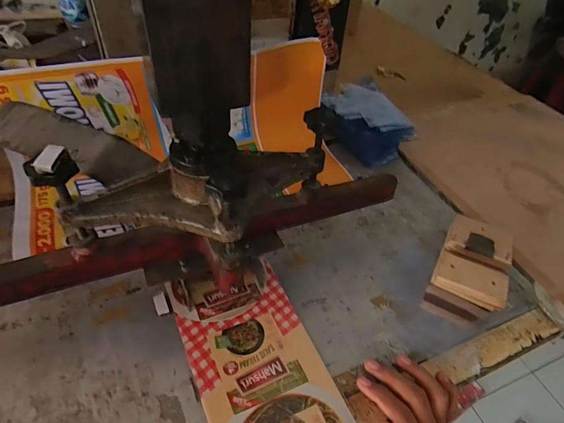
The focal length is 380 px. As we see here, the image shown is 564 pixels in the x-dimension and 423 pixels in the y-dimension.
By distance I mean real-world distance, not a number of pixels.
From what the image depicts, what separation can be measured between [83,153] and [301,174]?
8.67 inches

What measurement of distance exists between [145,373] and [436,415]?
11.29 inches

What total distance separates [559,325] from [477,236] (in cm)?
13.8

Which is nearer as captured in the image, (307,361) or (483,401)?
(307,361)

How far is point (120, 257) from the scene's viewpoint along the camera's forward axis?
37.1 cm

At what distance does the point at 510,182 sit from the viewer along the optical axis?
63.6 cm

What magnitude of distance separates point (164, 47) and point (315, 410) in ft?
1.069

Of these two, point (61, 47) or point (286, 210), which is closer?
point (286, 210)

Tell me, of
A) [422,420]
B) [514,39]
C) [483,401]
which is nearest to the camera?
[422,420]

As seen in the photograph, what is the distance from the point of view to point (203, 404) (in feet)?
1.140

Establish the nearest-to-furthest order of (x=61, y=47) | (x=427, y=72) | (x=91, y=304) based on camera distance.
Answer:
(x=91, y=304) → (x=61, y=47) → (x=427, y=72)

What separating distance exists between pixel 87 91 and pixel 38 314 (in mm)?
301

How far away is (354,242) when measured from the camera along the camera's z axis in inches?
20.38

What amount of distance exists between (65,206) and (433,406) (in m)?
0.382

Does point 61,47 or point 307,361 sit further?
point 61,47

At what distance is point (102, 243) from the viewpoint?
37.2 cm

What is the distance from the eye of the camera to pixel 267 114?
649mm

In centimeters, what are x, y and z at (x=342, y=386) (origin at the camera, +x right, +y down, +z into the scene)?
(6.1, 17.5, 37.0)

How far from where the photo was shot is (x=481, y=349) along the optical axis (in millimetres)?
417

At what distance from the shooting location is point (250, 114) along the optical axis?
2.098 ft

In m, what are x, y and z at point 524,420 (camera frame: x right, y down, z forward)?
(0.828, 0.716, 1.245)

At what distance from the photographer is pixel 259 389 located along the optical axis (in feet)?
1.180

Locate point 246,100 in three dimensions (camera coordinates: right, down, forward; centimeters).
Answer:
(-2.7, -8.7, 30.5)
